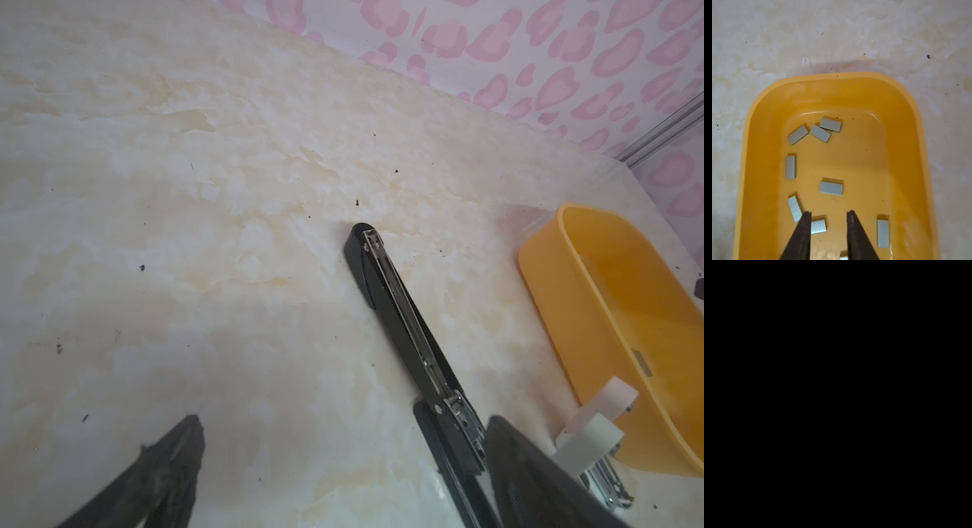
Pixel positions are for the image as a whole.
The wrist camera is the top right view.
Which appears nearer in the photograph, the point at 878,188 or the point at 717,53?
the point at 878,188

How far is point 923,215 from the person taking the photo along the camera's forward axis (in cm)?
13.6

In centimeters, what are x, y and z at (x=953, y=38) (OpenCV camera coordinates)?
(15.1, -11.7, 22.6)

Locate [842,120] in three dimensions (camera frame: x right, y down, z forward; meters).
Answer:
(0.000, -0.011, 0.203)

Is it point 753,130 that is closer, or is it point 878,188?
point 753,130

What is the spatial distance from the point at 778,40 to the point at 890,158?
0.23m

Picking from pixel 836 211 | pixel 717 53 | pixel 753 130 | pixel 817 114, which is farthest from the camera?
pixel 717 53

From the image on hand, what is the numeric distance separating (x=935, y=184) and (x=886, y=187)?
56mm

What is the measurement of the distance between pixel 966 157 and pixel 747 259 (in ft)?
0.85

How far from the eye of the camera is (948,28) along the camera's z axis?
22.9cm

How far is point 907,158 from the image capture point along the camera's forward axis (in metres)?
0.16

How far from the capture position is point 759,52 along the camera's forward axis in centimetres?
22.9

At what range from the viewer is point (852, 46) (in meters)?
0.23

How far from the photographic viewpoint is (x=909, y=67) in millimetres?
219

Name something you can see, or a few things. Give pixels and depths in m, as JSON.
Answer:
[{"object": "yellow tray", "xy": [745, 184], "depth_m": 0.136}]

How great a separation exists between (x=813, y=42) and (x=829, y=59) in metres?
0.04

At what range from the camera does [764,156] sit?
162mm

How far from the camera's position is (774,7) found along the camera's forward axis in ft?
0.80
